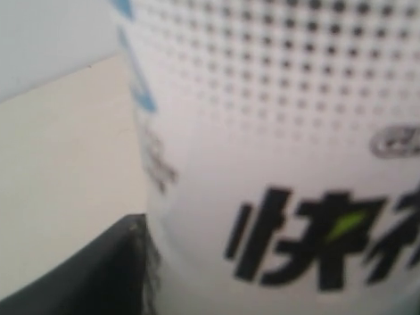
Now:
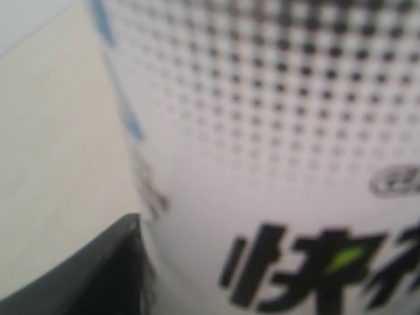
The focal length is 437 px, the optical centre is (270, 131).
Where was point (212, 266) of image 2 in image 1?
moved
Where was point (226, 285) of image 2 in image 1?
moved
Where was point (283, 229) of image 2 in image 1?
moved
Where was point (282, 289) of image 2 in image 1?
moved
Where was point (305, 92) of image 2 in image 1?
moved
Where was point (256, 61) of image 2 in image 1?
moved
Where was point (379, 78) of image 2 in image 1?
moved
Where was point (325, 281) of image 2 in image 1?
moved
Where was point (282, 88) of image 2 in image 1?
moved
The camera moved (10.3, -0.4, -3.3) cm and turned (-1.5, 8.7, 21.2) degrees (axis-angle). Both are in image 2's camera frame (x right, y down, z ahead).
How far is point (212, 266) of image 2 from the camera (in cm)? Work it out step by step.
Same point in image 1: it moved, so can't triangulate
Depth by eye ≈ 6.4 cm
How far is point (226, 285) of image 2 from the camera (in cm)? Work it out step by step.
Same point in image 1: it moved, so can't triangulate
Depth by eye ≈ 6.4 cm
